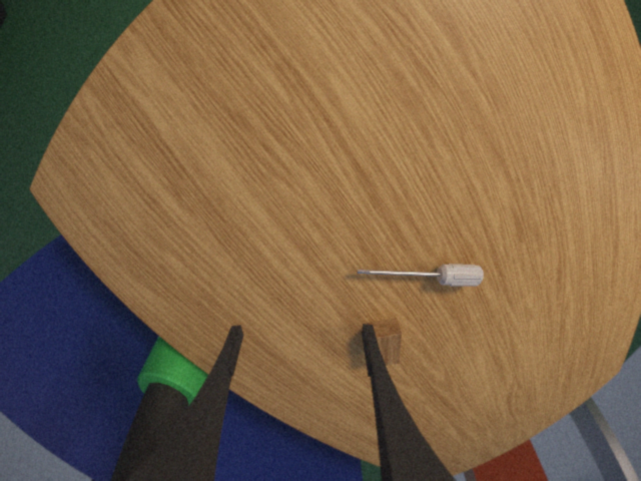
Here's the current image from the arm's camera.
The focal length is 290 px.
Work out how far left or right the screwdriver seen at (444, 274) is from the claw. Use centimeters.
Right by 11.1 cm

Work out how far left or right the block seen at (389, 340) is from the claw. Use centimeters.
Right by 7.0 cm

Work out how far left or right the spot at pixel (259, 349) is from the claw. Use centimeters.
Left by 5.4 cm

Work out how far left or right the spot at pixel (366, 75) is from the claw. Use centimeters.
Right by 3.9 cm

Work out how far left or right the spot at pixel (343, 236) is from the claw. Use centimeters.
Right by 2.6 cm

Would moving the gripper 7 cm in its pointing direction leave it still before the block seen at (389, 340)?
Yes

